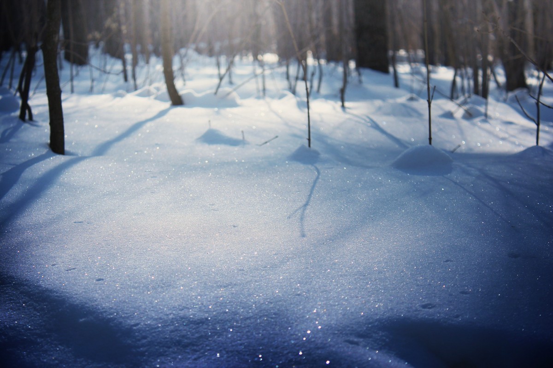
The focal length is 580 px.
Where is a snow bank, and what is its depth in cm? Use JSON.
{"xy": [423, 160], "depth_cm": 471.4}
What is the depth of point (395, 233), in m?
3.63
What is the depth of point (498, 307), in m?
3.09
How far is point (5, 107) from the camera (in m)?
6.52
